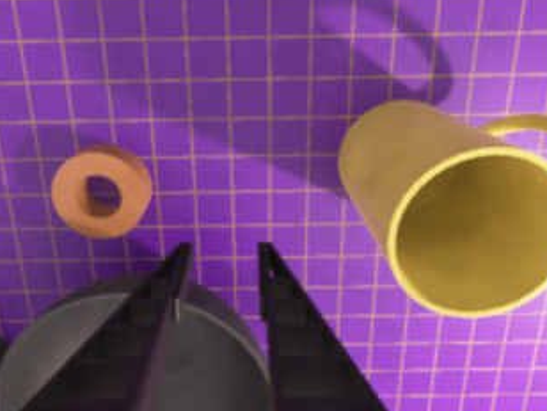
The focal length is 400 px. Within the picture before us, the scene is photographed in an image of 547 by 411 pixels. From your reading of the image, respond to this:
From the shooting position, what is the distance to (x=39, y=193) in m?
0.282

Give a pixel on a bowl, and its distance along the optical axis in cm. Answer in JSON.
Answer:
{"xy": [194, 397], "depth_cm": 35.5}

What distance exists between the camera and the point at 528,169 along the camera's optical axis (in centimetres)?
20.5

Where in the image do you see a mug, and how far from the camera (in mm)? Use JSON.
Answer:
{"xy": [469, 209], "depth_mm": 266}

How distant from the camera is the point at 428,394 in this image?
1.263 feet

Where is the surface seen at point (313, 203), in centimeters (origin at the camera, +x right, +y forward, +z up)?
(2.8, 29.9, 0.5)

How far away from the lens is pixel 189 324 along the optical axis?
335 mm

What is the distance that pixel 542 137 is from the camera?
11.25 inches

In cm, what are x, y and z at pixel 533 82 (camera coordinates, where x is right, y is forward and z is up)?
(17.5, 26.7, 8.5)

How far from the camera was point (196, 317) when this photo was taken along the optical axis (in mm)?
333

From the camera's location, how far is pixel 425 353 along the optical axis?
0.365m

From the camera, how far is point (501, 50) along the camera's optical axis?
0.256 m
